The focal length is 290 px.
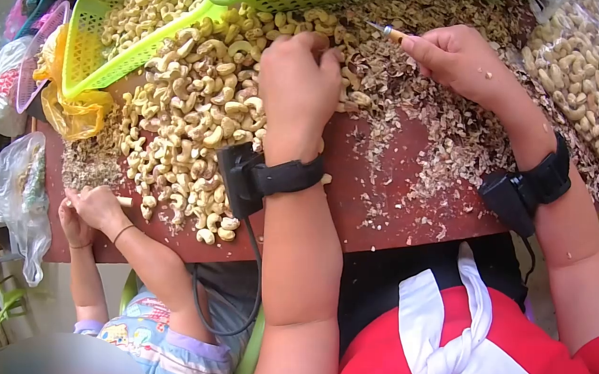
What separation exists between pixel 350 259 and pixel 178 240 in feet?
0.788

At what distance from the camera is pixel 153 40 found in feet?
0.917

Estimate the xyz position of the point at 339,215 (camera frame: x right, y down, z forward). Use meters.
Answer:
(0.042, 0.030, 0.305)

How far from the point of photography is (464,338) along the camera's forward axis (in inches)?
6.64

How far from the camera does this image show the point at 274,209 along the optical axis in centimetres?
25.4

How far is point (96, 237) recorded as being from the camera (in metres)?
0.436

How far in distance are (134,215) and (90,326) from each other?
266 mm

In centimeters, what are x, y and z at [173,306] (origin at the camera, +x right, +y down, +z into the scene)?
(-16.5, 15.6, 33.4)

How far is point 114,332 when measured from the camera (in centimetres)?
37.6

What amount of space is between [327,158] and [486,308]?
0.214 meters

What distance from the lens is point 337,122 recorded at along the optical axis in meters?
0.299

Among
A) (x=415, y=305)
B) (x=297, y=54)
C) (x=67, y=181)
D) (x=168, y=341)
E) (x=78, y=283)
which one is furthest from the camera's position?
(x=67, y=181)

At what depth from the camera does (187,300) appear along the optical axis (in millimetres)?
336

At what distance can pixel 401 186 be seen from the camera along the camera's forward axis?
28.3 cm

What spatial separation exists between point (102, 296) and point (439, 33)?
0.649 metres

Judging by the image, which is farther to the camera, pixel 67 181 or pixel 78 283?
pixel 67 181

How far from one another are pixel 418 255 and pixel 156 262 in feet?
1.123

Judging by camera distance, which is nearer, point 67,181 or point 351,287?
point 351,287

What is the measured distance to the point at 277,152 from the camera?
0.791 ft

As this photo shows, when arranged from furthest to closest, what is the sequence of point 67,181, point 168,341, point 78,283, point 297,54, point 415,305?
point 67,181, point 78,283, point 168,341, point 415,305, point 297,54

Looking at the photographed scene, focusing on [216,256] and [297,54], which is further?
[216,256]

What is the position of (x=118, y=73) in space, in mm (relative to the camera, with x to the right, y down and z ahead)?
(-289, -190, 380)

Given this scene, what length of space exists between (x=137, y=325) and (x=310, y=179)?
385 millimetres
